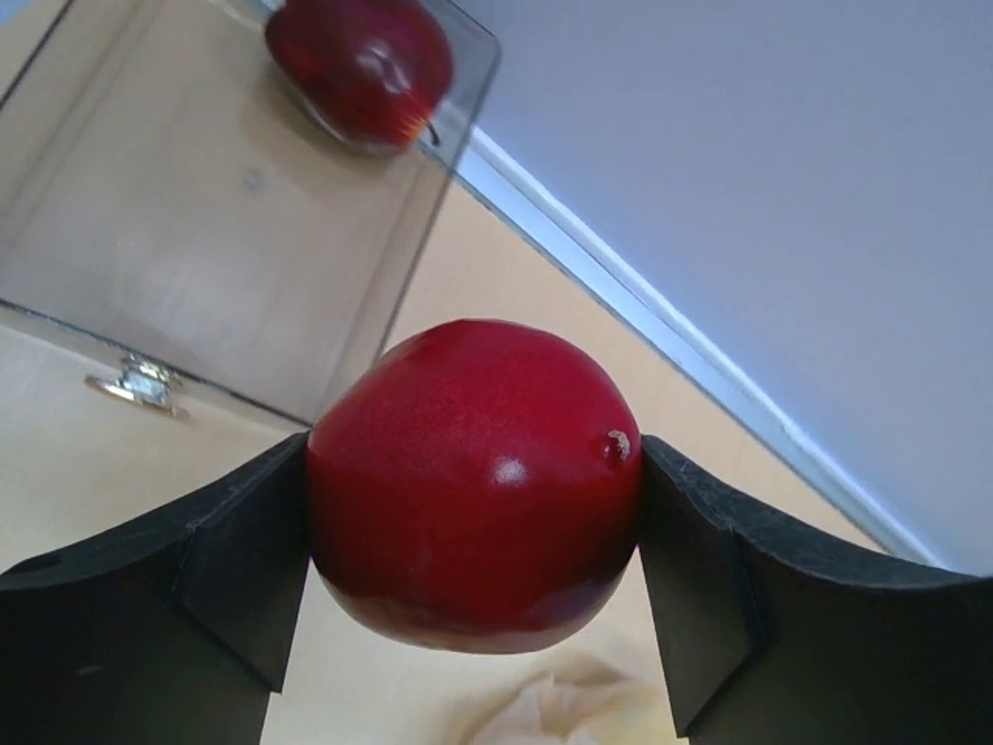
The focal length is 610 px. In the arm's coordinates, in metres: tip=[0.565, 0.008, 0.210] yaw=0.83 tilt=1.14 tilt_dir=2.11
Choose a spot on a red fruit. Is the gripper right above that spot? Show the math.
Red fruit: at (474, 472)
Going straight down, the gripper lands at: (477, 447)
Error right in the image ≈ -0.019 m
Error up in the image ≈ -0.007 m
Image right, in the arm's axes = (cos(yaw), sin(yaw)) = (cos(0.83), sin(0.83)) = (0.675, 0.738)
Image up, in the arm's axes = (-sin(yaw), cos(yaw)) = (-0.738, 0.675)
Move = error right × image right + error up × image up = -0.019 × (0.675, 0.738) + (-0.007) × (-0.738, 0.675) = (-0.008, -0.019) m
New position = tip + move = (0.565, 0.008) + (-0.008, -0.019) = (0.557, -0.011) m
Length of the move = √((-0.008)² + (-0.019)²) = 0.021 m
Lined up (within 0.02 m)? 0.021 ≥ 0.02, so no
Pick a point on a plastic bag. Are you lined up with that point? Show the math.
Plastic bag: at (626, 713)
Going straight down, the gripper lands at: (477, 447)
Error right in the image ≈ 0.224 m
Error up in the image ≈ -0.160 m
Image right, in the arm's axes = (cos(yaw), sin(yaw)) = (cos(0.83), sin(0.83)) = (0.675, 0.738)
Image up, in the arm's axes = (-sin(yaw), cos(yaw)) = (-0.738, 0.675)
Move = error right × image right + error up × image up = 0.224 × (0.675, 0.738) + (-0.160) × (-0.738, 0.675) = (0.269, 0.057) m
New position = tip + move = (0.565, 0.008) + (0.269, 0.057) = (0.834, 0.065) m
Length of the move = √(0.269² + 0.057²) = 0.275 m
Lined up (within 0.02 m)? 0.275 ≥ 0.02, so no
